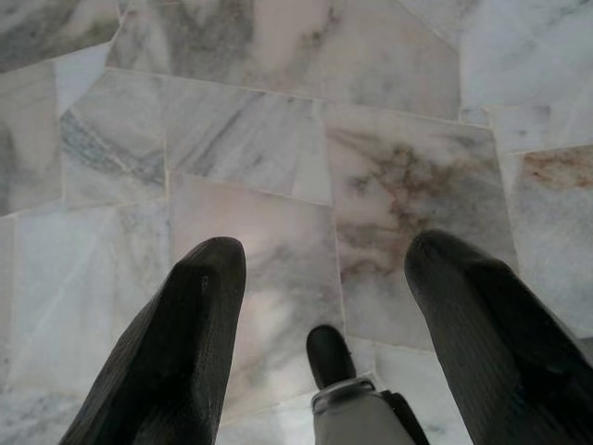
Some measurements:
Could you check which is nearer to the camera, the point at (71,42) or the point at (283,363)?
The point at (283,363)
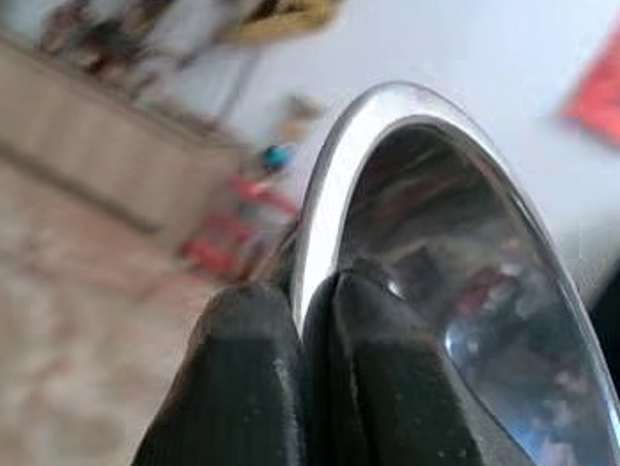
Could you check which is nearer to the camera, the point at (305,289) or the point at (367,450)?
The point at (367,450)
